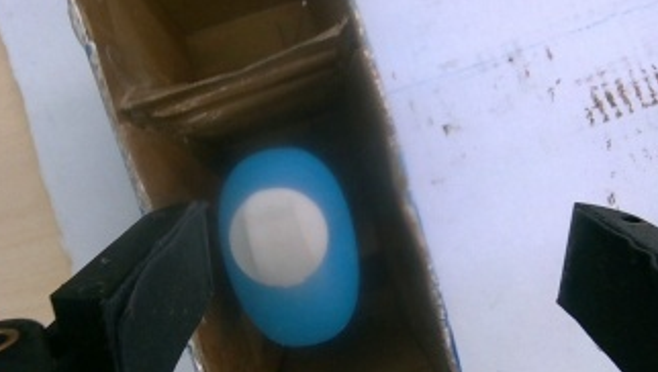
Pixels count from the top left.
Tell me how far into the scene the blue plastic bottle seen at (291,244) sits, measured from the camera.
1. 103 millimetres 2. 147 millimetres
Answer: 2
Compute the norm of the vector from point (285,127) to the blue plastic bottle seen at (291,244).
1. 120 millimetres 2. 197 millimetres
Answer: 2
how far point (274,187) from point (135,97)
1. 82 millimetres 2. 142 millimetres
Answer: 1
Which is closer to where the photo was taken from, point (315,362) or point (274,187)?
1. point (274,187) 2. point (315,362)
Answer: 1
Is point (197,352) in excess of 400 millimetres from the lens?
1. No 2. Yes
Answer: 1
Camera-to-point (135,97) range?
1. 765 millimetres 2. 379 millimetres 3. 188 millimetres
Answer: 3
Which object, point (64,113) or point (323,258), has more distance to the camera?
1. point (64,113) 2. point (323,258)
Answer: 1
